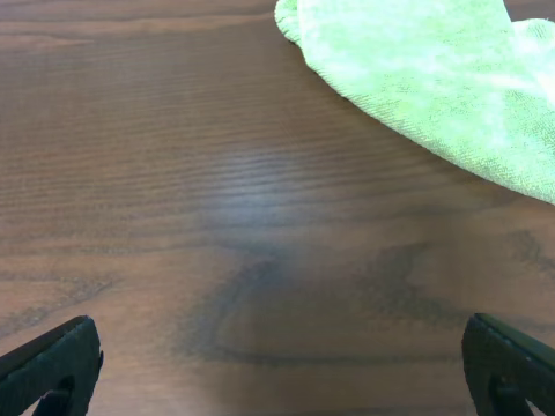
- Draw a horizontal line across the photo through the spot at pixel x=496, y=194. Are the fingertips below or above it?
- below
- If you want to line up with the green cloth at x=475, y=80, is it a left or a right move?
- right
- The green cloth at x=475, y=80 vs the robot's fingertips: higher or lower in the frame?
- higher
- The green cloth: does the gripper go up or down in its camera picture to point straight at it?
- up
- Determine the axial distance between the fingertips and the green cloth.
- approx. 0.159 m
